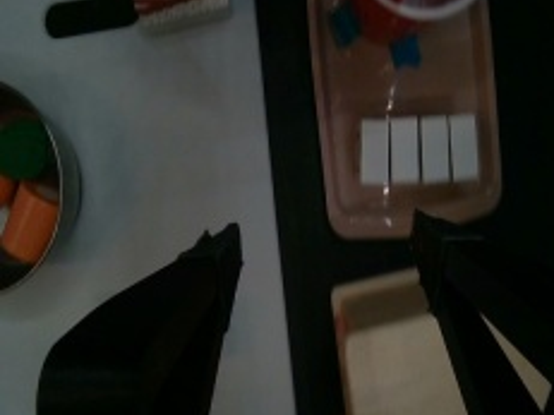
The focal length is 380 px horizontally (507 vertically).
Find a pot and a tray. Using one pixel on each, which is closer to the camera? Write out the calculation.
Pot: at (20, 173), depth ≈ 29.5 cm
Tray: at (396, 209), depth ≈ 34.1 cm
Depths: 29.5 < 34.1
Answer: pot
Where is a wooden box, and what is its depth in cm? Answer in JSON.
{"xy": [428, 401], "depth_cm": 22.9}
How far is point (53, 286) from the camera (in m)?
0.334
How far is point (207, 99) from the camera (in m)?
0.342
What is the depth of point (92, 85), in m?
0.341
